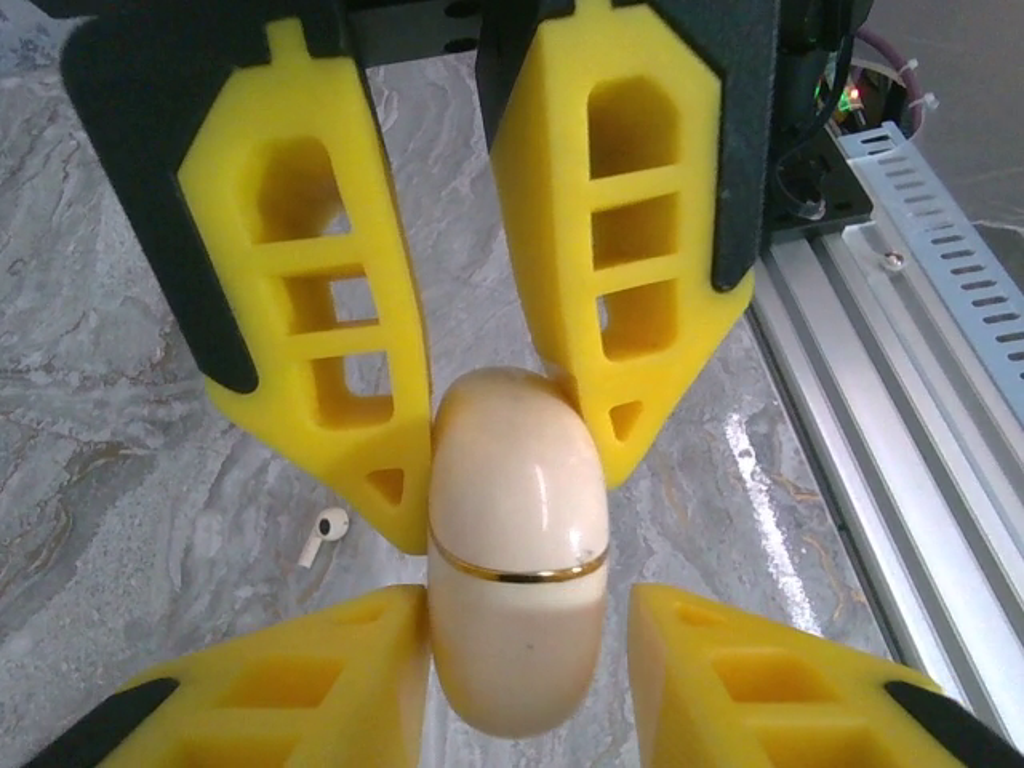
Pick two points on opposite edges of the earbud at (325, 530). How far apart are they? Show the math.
Real span ≈ 3.0 cm
Endpoints: (299, 558), (344, 512)
Apparent span = sqrt((344 - 299)^2 + (558 - 512)^2) = 64 px
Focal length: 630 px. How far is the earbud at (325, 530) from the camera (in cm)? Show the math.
Distance from the camera = focal length * real span / apparent span = 630 * 3.0 / 64 = 29.5 cm
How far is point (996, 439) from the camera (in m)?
0.286
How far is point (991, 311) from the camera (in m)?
0.320
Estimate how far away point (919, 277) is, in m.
0.334
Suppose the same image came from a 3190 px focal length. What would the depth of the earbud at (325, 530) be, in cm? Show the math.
Distance from the camera = focal length * real span / apparent span = 3190 * 3.0 / 64 = 149.5 cm
